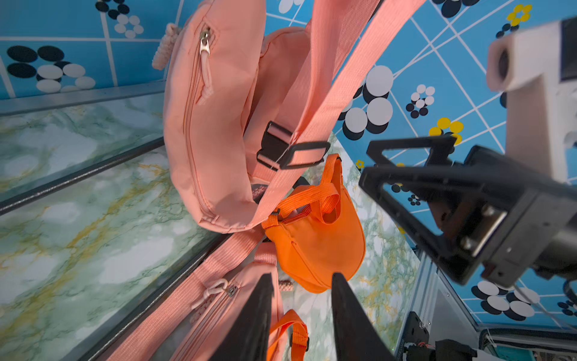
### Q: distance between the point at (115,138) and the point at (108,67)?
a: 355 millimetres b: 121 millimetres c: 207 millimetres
b

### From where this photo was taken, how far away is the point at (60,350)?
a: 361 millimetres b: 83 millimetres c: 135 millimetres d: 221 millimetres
d

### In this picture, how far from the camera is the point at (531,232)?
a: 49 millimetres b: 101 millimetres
b

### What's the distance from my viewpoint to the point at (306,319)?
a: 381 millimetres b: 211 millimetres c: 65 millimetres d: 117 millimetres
a

